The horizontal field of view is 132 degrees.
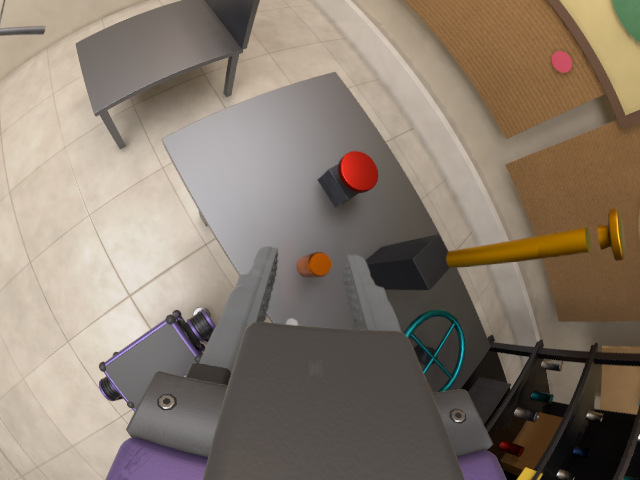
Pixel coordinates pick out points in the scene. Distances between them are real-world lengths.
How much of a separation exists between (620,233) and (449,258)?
1.070ft

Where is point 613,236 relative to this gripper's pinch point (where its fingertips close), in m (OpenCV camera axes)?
(0.356, -0.018, 0.030)

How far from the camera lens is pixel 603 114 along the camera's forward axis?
2.867 feet

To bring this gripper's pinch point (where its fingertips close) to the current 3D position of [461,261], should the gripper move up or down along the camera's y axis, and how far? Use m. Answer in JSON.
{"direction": "down", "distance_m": 0.026}

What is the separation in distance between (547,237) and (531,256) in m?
0.040

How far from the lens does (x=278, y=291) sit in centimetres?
65.8

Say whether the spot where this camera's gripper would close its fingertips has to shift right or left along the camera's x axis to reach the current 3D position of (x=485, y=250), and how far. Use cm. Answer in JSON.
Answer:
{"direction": "right", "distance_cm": 28.8}

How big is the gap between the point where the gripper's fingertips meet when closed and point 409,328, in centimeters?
53.0

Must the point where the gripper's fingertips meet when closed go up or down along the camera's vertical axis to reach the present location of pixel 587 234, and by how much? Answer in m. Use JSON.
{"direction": "up", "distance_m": 0.022}

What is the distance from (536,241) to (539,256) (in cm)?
2.3

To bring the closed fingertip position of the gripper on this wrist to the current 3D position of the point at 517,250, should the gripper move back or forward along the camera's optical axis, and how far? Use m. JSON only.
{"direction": "forward", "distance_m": 0.187}

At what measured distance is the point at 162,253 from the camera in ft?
4.185

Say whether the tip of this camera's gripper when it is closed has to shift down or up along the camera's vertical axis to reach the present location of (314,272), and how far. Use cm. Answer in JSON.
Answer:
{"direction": "down", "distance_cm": 5.6}

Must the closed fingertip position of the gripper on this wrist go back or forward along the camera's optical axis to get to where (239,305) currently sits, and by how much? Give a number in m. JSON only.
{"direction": "back", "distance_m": 0.065}

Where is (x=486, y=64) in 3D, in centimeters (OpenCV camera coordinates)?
(99.7, -105.1, 122.1)

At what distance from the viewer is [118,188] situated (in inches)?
47.92

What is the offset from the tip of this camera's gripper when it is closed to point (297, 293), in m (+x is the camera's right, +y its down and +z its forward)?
(-0.050, 0.117, 0.507)

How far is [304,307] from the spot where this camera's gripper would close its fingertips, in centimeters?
53.2

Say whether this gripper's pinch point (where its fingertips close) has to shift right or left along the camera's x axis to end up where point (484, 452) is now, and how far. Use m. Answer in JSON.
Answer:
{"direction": "right", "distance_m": 0.041}

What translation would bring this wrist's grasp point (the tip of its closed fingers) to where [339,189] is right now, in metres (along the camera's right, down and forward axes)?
(0.053, -0.139, 0.509)
